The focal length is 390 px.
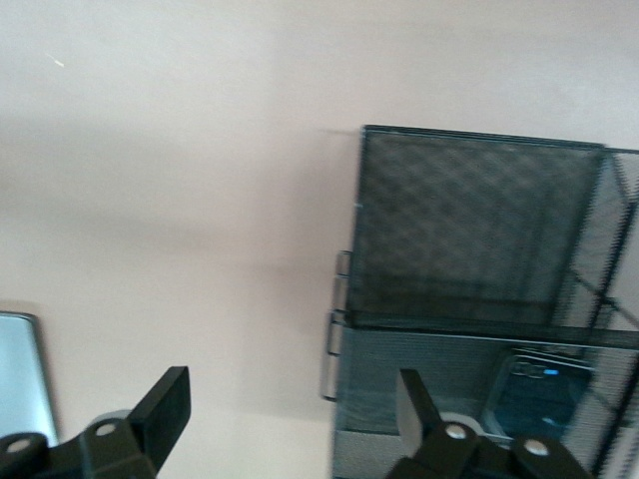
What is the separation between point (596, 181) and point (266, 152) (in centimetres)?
33.6

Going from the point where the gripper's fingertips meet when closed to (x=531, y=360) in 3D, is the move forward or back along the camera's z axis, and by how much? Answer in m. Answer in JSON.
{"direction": "forward", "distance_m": 0.140}

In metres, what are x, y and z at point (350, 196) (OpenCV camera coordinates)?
(0.031, -0.048, 0.409)

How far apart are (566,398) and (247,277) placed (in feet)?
1.073

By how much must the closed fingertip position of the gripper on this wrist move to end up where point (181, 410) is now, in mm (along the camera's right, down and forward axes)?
(-42, 4, -19)

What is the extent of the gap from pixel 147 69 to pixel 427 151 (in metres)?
0.290

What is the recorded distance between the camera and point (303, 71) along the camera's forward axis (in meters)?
0.371

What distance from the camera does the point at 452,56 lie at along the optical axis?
0.361 meters

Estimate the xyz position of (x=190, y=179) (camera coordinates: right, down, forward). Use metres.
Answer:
(-0.141, -0.066, 0.411)

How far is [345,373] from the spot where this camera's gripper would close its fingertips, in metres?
0.161

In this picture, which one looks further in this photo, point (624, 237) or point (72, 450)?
point (624, 237)

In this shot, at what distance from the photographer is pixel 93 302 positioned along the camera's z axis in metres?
0.467

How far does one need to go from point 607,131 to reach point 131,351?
590mm

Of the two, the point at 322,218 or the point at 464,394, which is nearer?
the point at 464,394

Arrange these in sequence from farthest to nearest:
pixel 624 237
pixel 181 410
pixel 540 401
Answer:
pixel 624 237 → pixel 540 401 → pixel 181 410

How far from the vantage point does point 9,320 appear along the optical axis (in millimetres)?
470

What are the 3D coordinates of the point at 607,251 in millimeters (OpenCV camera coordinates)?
(271, 10, 362)

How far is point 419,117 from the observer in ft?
1.246

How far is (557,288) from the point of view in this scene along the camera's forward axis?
42.9 centimetres

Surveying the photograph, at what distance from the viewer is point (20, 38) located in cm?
37.4

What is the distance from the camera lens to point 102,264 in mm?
449

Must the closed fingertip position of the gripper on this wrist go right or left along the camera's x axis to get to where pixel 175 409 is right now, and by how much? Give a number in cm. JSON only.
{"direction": "left", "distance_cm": 4.2}

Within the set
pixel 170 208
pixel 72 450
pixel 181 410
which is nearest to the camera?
pixel 72 450

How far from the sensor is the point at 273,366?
1.588 ft

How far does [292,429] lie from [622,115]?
1.710 feet

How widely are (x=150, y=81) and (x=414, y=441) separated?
0.396 meters

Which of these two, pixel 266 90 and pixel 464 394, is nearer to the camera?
pixel 464 394
